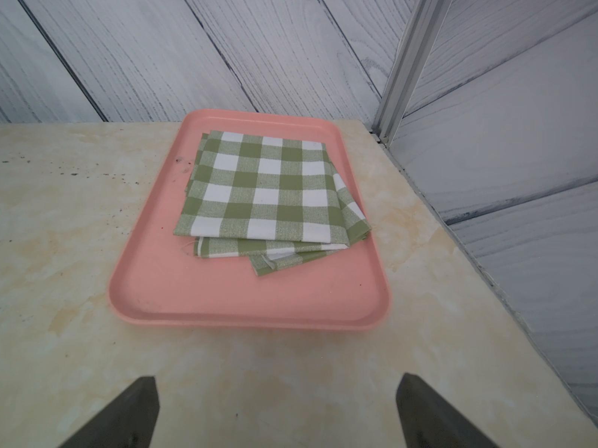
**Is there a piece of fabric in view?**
Yes, a piece of fabric is in view.

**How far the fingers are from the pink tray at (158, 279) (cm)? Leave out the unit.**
14.6

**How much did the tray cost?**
The photo cannot show that.

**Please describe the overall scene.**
A pink tray with rounded corners rests on a beige, mottled surface, holding a folded green and white checked cloth. Pale grey panels with a wood-grain look and dark seams stand behind it and to the right. Two dark gripper fingers are visible at the bottom edge.

